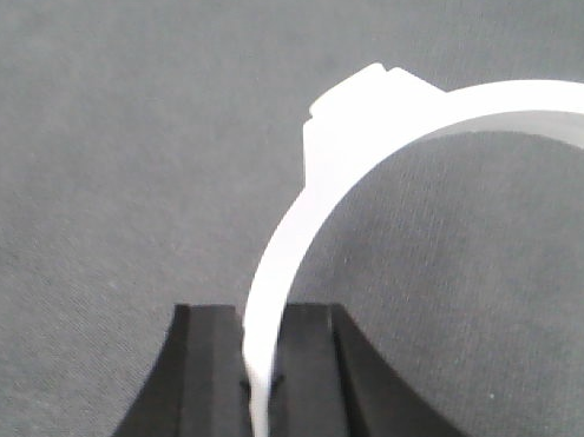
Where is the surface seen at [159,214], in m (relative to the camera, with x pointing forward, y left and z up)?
(0.349, 0.080, 0.002)

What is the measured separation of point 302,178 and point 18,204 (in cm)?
18.0

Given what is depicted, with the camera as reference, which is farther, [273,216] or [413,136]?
[273,216]

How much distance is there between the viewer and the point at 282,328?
107 mm

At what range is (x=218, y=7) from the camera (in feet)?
1.360

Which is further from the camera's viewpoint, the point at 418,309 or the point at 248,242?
the point at 248,242

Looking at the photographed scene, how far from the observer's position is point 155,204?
353mm

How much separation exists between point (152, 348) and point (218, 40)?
0.702 ft

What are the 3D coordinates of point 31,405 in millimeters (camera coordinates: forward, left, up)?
(309, 138, -99)

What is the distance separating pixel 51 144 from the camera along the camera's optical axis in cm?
37.8

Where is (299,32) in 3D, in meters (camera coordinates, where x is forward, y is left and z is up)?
(0.397, -0.005, 0.128)

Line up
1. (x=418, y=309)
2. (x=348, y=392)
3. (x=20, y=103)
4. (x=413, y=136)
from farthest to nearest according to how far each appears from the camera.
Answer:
(x=20, y=103) → (x=418, y=309) → (x=413, y=136) → (x=348, y=392)

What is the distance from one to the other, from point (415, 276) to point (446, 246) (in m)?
0.024

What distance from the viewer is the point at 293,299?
11.06 inches

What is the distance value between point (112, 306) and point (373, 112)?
0.242 metres

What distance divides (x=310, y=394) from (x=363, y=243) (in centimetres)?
23.9

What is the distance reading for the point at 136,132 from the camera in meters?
0.376

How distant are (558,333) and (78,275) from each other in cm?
25.8

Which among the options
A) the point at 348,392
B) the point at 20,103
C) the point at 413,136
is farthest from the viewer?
the point at 20,103

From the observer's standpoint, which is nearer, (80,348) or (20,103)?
(80,348)

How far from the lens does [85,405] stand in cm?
30.6

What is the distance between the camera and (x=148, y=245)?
0.341m

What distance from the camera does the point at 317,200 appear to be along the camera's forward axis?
0.395 feet
